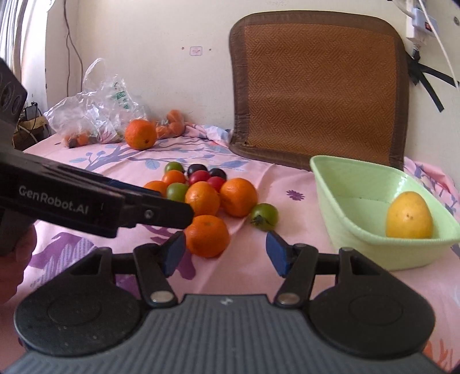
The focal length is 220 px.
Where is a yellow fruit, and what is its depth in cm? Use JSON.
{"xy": [401, 216], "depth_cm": 15.2}
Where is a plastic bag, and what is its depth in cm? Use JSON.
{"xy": [98, 114], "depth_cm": 44.8}
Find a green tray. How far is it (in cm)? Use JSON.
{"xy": [356, 192], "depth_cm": 26.8}
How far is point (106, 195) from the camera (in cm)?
8.2
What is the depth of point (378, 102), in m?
0.32
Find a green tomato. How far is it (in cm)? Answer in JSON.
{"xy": [264, 215], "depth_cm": 20.0}
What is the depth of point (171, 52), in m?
0.47
